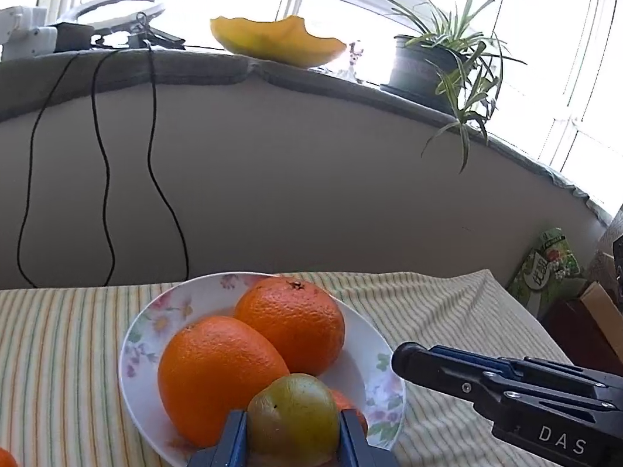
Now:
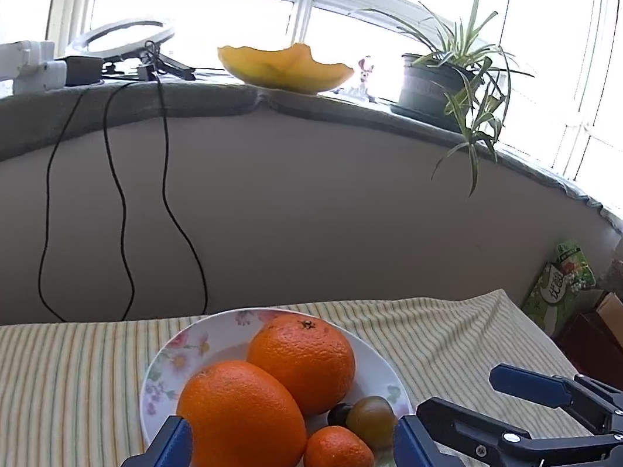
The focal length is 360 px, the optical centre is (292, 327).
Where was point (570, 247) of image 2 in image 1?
[555, 235]
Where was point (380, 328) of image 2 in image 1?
[367, 299]
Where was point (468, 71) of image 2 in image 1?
[461, 54]
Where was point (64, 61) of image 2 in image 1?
[55, 27]
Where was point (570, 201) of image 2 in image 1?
[557, 190]
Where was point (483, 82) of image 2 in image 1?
[475, 65]
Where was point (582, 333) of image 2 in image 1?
[565, 319]
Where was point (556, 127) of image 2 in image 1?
[544, 120]
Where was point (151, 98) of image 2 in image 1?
[142, 64]
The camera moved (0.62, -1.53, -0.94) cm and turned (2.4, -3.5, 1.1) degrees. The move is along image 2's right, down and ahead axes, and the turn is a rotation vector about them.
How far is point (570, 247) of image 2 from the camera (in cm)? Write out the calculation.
Match in image 1: (555, 235)
Lens distortion: too large to triangulate
Estimated depth ~ 63.9 cm
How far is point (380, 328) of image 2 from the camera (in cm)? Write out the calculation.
Match in image 1: (367, 299)
Lens distortion: small
Without the rotation = (367, 299) rotated by (-2.4, 3.5, -1.1) degrees = (390, 312)
Shift in y = 312 - 328 = -16 px
Pixels from centre = 312 - 327 = -15 px
Depth = (focal length * move down - pixels from centre * move ahead) / shift = (360 * (-1.53) - (-15) * (-0.94)) / (-16) = (-550.8 - 14.1) / (-16) = -564.9 / (-16) = 35.3 cm
